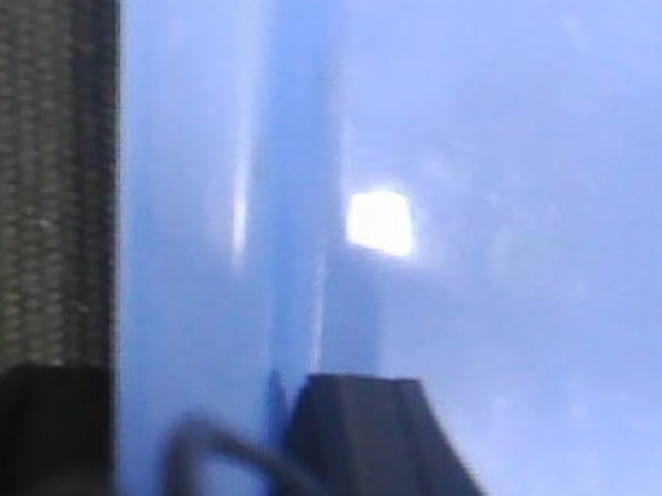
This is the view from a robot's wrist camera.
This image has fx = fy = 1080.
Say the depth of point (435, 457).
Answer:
97 millimeters.
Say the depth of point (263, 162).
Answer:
111 millimeters.
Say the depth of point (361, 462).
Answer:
94 millimeters.
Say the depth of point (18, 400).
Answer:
98 millimeters.
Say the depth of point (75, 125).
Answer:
137 millimeters.
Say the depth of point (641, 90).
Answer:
134 millimeters.
